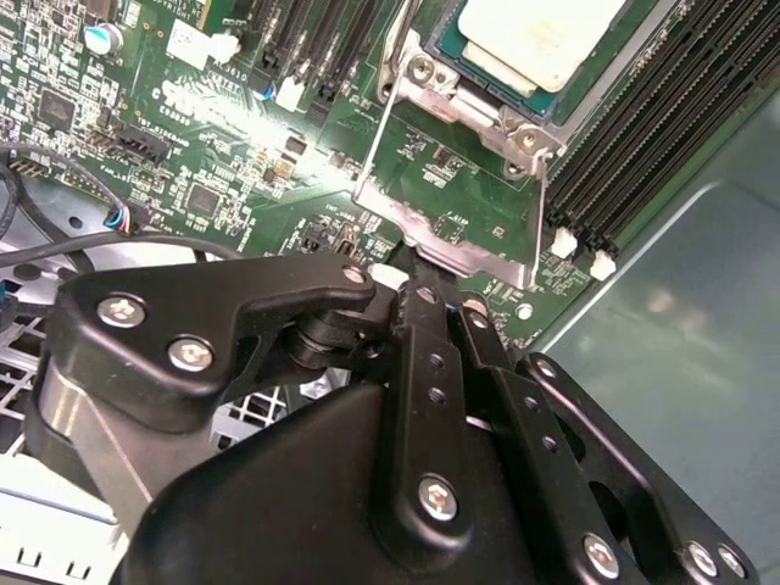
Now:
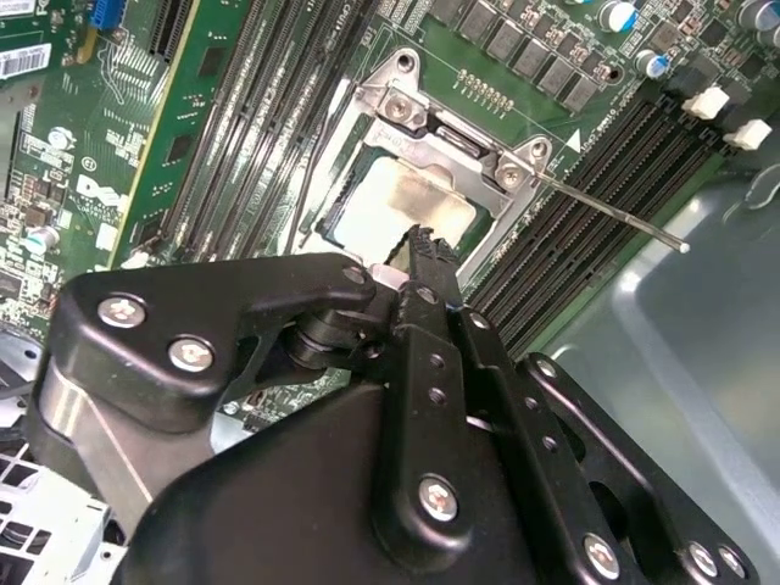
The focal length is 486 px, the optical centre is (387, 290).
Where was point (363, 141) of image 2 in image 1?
out of view
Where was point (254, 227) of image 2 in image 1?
[358, 20]
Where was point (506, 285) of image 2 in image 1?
[645, 106]
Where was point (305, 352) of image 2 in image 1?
on the gripper
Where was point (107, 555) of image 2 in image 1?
hidden
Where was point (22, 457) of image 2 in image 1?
hidden
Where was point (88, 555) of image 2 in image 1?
hidden
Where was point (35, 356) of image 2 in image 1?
[81, 226]
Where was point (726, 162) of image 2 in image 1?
out of view
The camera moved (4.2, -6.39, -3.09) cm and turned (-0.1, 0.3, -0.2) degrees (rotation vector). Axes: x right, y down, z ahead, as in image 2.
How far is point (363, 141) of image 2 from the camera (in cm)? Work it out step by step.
Match in image 1: out of view, so can't triangulate
Estimated depth: about 16.7 cm
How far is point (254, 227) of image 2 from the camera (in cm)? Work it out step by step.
Match in image 1: (358, 20)
Lens distortion: small
Corrected for the turn = (358, 20) rotated by (0.1, -0.3, 0.2) degrees = (356, 19)
Shift in y = 19 - 227 = -208 px
Pixels from centre = 19 - 290 = -271 px
Depth = (focal length * move down - pixels from centre * move ahead) / shift = (486 * (-6.39) - (-271) * (-3.09)) / (-208) = (-3105.54 - 837.39) / (-208) = -3942.93 / (-208) = 19.0 cm
